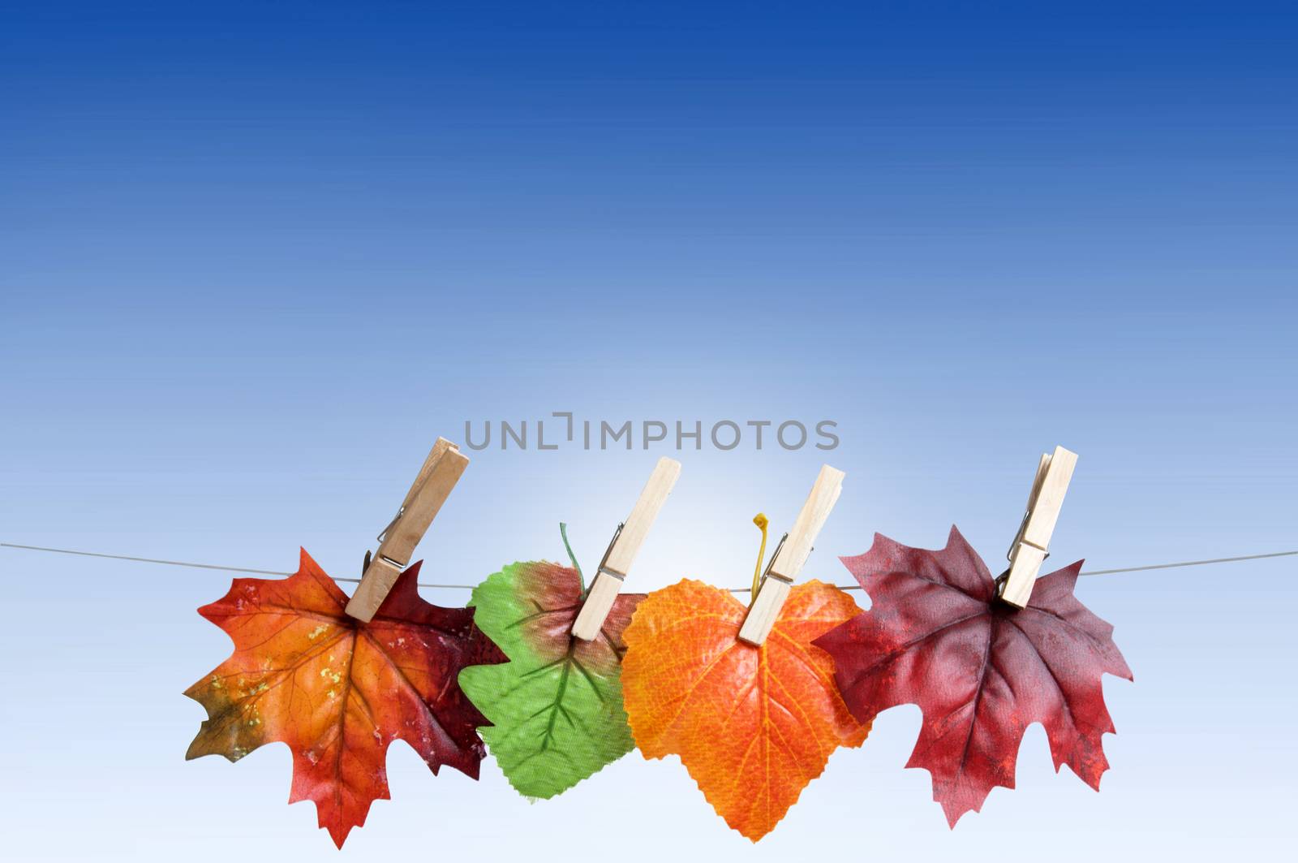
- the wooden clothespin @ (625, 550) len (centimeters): 7.3
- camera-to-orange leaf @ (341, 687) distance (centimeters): 55.5
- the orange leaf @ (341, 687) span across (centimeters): 10.6
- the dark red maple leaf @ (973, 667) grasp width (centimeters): 11.5
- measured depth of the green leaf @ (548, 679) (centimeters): 55.9
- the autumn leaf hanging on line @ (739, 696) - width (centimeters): 8.9
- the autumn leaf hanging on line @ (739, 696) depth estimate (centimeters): 55.7
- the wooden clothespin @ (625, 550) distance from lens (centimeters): 55.5
